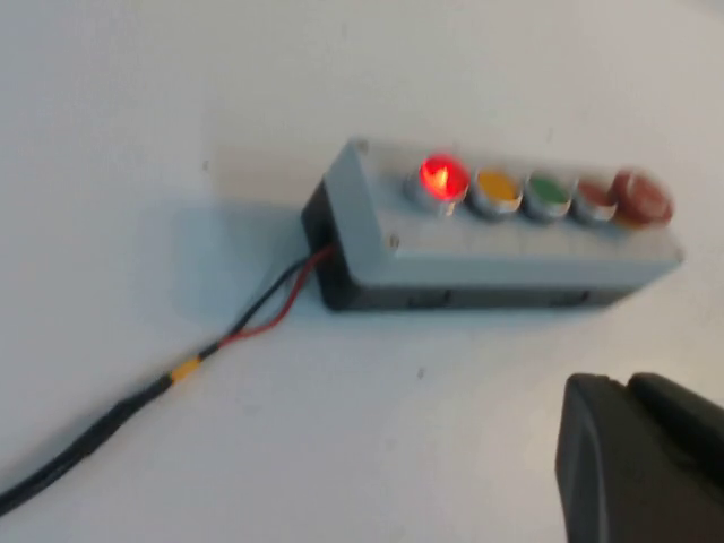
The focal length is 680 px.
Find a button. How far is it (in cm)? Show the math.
Location: (493, 197)
Edges: (472, 186), (520, 204)
Apparent size = sqrt((520 - 472)**2 + (204 - 186)**2) = 51 px
Real size ~ 2.6 cm
Depth = focal length * real size / apparent size = 680 * 2.6 / 51 = 34.7 cm
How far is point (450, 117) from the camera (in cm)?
46.0
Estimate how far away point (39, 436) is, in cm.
26.4
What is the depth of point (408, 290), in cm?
33.4
